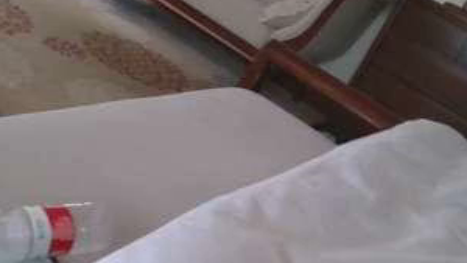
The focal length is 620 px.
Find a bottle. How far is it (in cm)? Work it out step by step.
Position in the image: (21, 234)
Opposite edges: (21, 208), (27, 259)
Apparent size = √((27 − 21)² + (259 − 208)²) = 51 px
True size ≈ 6.0 cm
Depth = focal length × true size / apparent size = 620 × 6.0 / 51 = 72.9 cm
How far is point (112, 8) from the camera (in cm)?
357.6
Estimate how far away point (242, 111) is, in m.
1.62
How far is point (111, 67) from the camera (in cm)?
276.6
